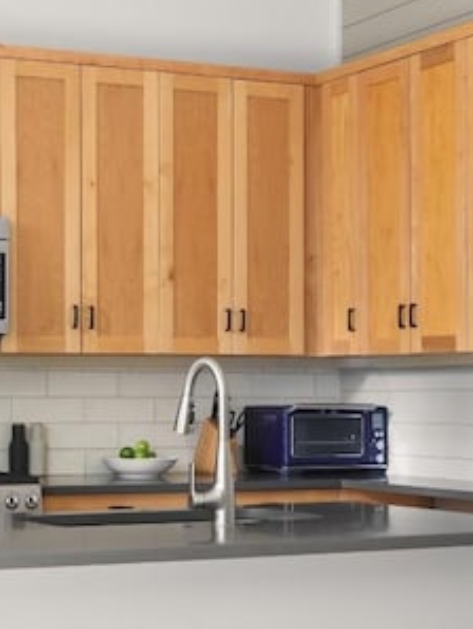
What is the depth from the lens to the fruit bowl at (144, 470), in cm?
560.5
